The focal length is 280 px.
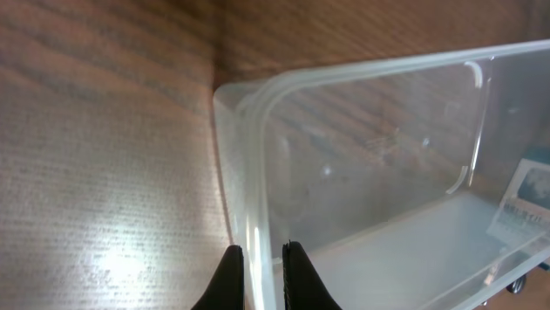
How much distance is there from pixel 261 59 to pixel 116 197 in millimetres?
127

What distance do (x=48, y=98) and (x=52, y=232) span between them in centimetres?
7.8

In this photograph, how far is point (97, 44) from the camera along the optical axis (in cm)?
14.9

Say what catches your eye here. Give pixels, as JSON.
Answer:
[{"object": "thin wall", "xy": [260, 199]}]

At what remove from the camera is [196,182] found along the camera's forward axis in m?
0.20

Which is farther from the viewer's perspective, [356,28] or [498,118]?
[498,118]

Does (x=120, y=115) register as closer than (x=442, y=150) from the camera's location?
Yes

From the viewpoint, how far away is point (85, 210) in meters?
0.17

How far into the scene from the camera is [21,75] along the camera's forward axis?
0.459ft

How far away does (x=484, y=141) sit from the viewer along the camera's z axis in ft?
1.01

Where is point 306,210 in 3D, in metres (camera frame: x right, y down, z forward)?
(0.024, 0.043, 0.217)

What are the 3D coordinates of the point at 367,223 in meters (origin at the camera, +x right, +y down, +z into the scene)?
(0.084, 0.062, 0.255)

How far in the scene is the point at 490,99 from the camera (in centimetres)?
28.9

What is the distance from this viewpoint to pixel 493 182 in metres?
0.36

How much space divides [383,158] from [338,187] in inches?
1.99

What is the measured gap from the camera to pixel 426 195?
29.8cm

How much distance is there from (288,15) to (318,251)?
7.22 inches

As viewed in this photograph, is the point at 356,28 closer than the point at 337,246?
Yes
